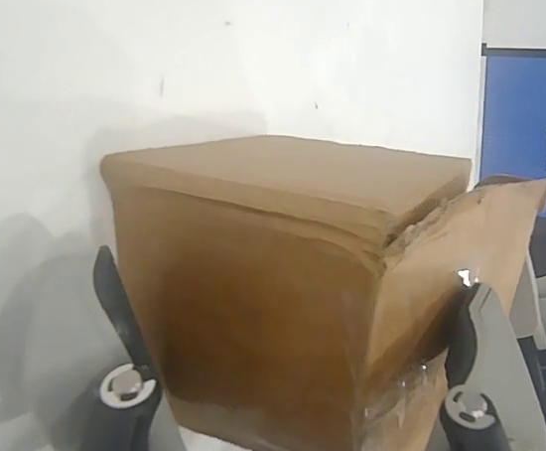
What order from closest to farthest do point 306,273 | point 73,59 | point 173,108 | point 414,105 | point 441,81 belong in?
point 306,273
point 73,59
point 173,108
point 414,105
point 441,81

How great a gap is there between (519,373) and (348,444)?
41mm

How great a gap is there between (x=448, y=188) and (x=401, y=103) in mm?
235

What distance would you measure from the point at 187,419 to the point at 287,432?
31mm

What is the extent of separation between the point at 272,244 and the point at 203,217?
0.061 feet

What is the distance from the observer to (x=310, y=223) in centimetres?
9.8

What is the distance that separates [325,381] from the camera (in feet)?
0.332

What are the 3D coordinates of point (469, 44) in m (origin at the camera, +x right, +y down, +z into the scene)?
(0.200, -0.184, 0.494)

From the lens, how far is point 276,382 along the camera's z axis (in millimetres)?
108

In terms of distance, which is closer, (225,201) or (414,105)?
(225,201)

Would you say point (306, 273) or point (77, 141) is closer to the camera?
point (306, 273)

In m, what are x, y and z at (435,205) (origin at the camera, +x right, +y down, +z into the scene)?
(0.039, -0.005, 0.115)

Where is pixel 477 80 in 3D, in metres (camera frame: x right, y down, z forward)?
(0.237, -0.168, 0.559)

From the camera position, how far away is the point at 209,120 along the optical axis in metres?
0.166

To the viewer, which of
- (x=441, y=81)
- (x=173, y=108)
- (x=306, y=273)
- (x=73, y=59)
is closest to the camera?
(x=306, y=273)

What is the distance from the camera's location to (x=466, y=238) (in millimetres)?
118

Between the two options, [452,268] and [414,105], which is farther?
[414,105]

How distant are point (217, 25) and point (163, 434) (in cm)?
12.8

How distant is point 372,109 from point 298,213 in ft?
0.697

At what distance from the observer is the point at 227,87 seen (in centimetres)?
17.1

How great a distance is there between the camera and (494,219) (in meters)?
0.130

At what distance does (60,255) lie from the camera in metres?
0.122

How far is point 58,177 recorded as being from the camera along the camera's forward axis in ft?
0.393
